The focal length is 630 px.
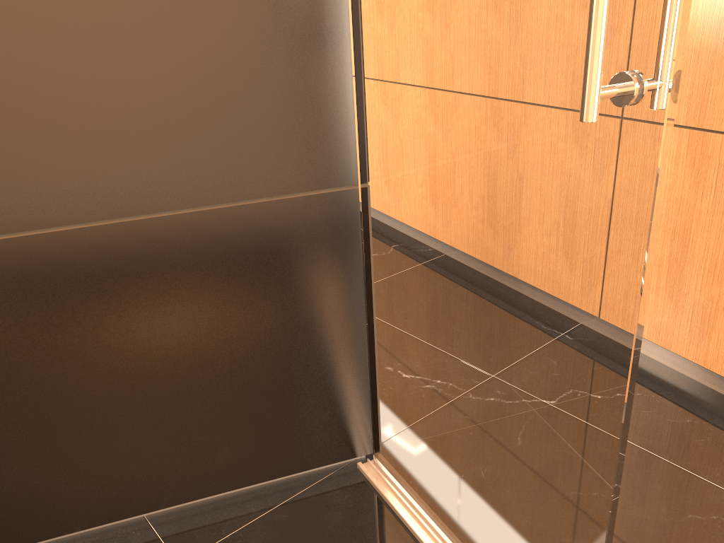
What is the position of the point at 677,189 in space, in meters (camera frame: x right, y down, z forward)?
(1.10, -0.28, 2.18)

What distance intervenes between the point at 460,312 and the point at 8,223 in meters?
1.03

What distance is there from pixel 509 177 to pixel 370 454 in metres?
1.25

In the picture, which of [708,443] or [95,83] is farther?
[708,443]

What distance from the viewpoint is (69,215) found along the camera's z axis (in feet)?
4.74

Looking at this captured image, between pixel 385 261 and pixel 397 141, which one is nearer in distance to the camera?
pixel 397 141

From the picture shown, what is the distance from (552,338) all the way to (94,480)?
1307 mm

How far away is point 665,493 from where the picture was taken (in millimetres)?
1850

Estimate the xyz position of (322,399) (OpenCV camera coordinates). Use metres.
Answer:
(-0.12, 0.38, 1.86)

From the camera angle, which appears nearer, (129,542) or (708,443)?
(129,542)

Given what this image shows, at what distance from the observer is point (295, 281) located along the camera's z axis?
1690 mm

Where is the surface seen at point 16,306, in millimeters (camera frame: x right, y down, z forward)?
(-816, 83, 1481)

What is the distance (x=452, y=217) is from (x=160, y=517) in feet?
4.22

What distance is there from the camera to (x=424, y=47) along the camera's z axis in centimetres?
125

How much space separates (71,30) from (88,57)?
0.20ft

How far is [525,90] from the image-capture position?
1.03m

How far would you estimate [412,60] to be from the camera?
4.25 ft

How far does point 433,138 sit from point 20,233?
0.96 m

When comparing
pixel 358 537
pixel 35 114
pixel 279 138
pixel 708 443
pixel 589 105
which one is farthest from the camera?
pixel 708 443

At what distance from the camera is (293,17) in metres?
1.44

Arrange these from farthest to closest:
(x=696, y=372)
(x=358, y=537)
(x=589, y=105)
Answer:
(x=696, y=372), (x=358, y=537), (x=589, y=105)

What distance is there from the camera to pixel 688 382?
7.74 feet

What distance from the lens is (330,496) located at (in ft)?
6.26
